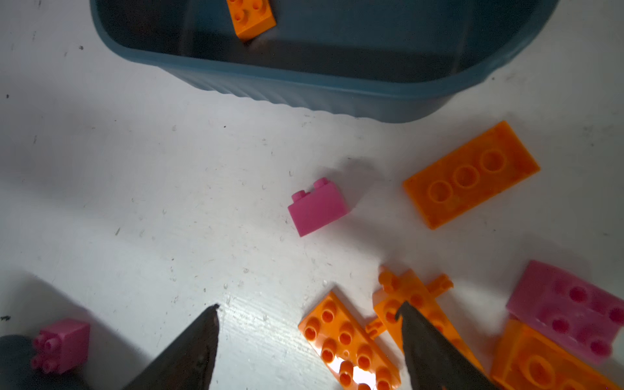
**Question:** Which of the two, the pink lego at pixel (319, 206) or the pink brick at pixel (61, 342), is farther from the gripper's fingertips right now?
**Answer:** pink brick

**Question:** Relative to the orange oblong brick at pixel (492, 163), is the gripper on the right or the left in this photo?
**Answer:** left

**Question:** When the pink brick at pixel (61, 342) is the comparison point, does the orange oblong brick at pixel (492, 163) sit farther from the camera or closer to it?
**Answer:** closer

